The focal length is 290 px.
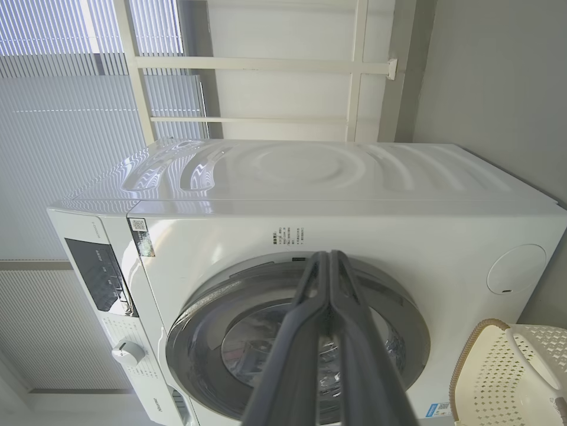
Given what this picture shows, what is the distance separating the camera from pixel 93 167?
4.430 ft

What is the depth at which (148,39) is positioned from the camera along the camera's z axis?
3.445 ft

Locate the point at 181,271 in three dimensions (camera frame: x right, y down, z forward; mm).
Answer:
(-139, 80, 415)

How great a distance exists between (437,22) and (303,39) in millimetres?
439

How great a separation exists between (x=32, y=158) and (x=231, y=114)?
3.011 ft

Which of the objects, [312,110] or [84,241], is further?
[312,110]

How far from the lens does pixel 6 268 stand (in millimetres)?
1637

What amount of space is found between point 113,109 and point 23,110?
379mm

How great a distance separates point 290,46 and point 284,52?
30 millimetres

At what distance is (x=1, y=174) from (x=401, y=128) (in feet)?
5.657

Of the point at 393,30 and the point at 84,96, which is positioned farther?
the point at 84,96

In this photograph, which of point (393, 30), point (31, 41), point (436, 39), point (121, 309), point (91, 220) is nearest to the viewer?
point (91, 220)

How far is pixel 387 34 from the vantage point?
3.307 ft

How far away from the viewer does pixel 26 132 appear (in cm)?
129.7

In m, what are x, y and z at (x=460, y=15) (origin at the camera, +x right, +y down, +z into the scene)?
(0.451, -0.506, 0.672)

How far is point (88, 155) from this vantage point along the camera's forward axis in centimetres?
132.5

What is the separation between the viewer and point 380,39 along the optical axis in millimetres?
1024

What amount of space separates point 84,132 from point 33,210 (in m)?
0.517

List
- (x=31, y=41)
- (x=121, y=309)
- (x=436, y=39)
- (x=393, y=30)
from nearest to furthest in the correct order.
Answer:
(x=121, y=309) → (x=436, y=39) → (x=393, y=30) → (x=31, y=41)

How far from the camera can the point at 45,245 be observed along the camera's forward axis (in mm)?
1566

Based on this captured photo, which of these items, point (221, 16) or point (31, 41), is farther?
point (31, 41)

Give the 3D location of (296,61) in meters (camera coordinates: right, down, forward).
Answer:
(0.046, -0.537, 1.025)

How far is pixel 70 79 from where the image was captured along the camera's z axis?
1.192m
